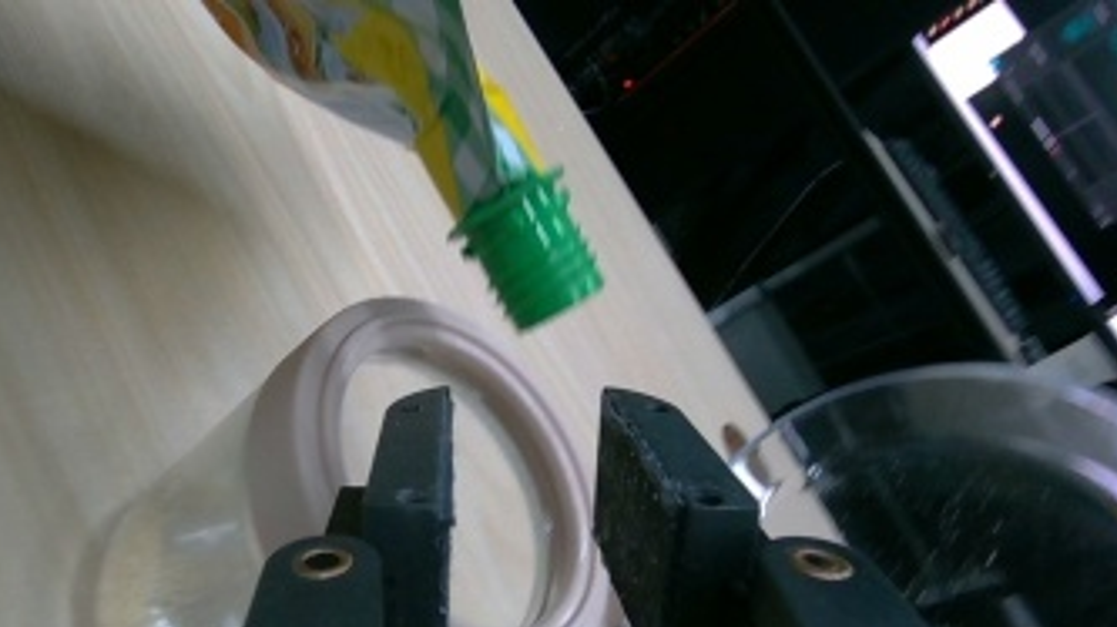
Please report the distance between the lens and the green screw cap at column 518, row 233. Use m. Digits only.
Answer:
0.107
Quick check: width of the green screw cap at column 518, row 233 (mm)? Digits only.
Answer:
15
